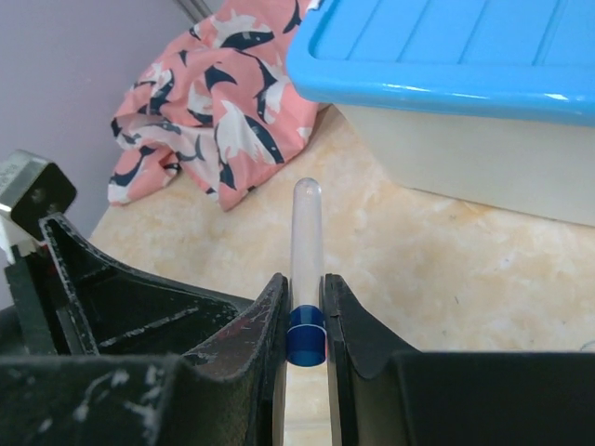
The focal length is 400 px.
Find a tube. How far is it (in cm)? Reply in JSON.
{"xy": [306, 334], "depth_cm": 11.8}
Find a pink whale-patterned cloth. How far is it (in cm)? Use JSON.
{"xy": [213, 120], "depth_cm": 52.0}
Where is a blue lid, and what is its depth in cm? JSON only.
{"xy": [583, 62], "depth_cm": 20.2}
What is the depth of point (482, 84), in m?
0.220
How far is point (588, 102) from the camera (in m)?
0.190
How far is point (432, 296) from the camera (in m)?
0.370
